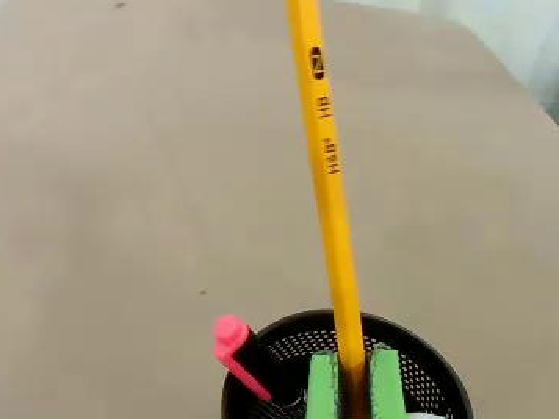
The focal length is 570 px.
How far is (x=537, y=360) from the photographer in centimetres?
31.4

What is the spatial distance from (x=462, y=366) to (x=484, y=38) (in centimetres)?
174.9

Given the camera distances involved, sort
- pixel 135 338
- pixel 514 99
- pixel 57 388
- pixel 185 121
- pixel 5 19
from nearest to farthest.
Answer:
pixel 57 388
pixel 135 338
pixel 185 121
pixel 5 19
pixel 514 99

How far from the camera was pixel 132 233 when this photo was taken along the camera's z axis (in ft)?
1.115

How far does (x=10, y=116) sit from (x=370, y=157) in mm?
285

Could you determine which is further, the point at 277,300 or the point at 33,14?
the point at 33,14

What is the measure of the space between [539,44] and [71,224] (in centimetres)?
193.8

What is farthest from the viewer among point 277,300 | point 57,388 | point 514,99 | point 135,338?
point 514,99

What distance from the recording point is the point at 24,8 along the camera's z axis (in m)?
0.546

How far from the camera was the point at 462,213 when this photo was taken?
40.7cm

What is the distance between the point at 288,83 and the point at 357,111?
6.9cm

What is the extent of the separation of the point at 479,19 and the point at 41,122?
168.5 cm

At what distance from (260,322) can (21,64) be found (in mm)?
331

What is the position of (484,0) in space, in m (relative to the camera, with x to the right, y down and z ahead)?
(0.660, -0.695, 1.695)

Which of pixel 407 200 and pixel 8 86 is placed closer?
pixel 407 200

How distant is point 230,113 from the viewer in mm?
452

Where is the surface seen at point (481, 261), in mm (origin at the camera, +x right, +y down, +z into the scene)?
(138, 36, 372)

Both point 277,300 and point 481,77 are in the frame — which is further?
point 481,77

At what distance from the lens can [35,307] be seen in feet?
0.946

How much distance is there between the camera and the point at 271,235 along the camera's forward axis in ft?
1.173

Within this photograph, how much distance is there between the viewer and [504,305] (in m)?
0.344

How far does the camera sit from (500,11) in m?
1.730

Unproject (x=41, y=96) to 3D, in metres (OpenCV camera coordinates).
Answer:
(-0.196, -0.093, 0.432)
